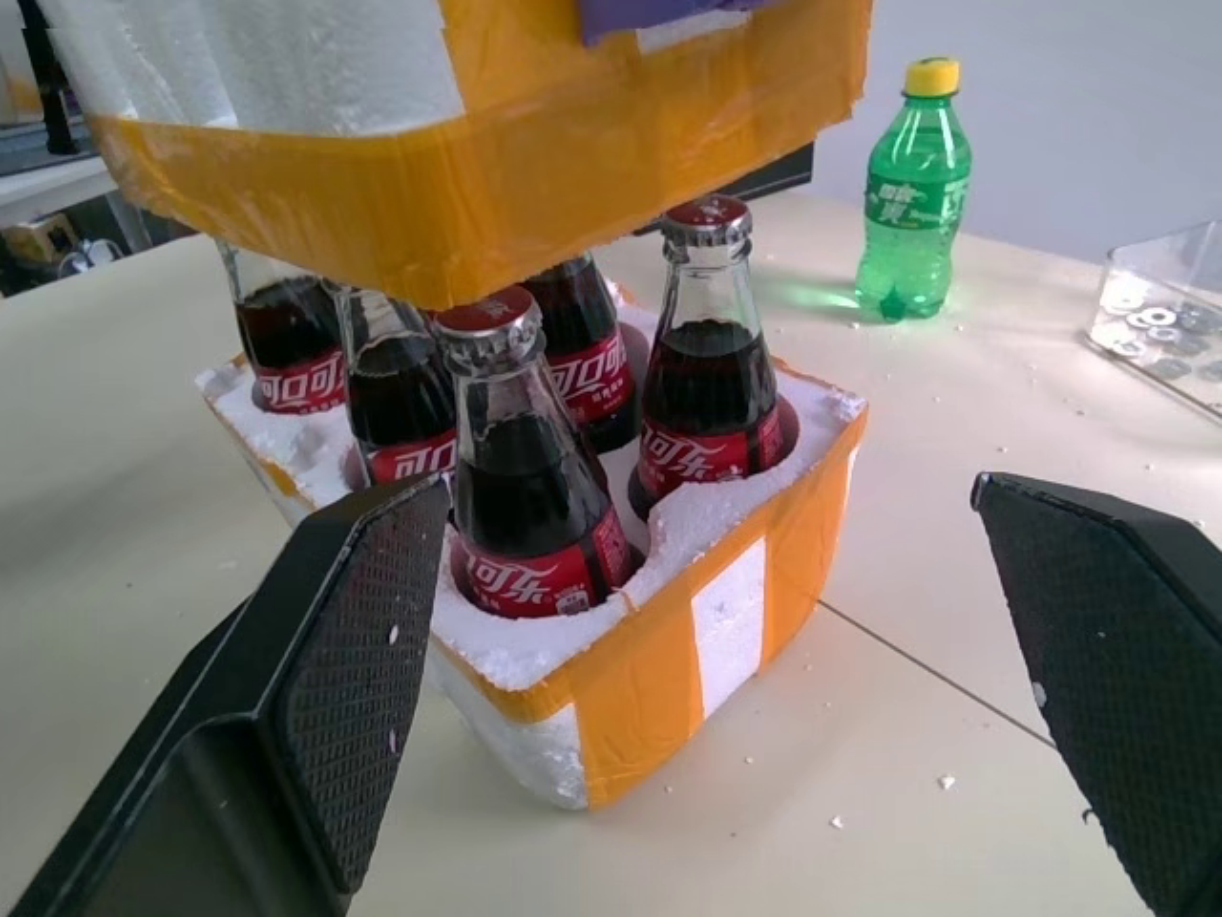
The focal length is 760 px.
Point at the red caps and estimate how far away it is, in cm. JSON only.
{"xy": [711, 220], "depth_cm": 21.9}
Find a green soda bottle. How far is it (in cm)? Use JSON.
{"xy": [913, 193], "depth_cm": 47.1}
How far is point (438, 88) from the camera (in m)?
0.122
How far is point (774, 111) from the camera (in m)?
0.184
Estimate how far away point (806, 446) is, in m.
0.260
